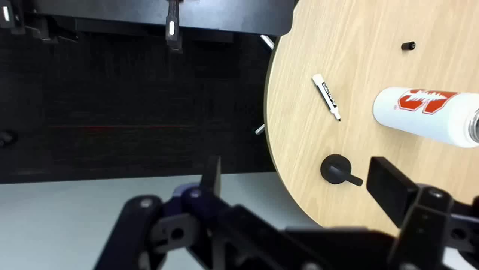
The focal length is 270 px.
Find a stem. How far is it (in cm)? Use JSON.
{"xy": [336, 169], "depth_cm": 59.6}
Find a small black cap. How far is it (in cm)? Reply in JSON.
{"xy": [408, 45], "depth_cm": 59.9}
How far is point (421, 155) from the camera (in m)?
0.691
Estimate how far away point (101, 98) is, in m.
1.188
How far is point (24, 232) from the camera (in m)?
0.755
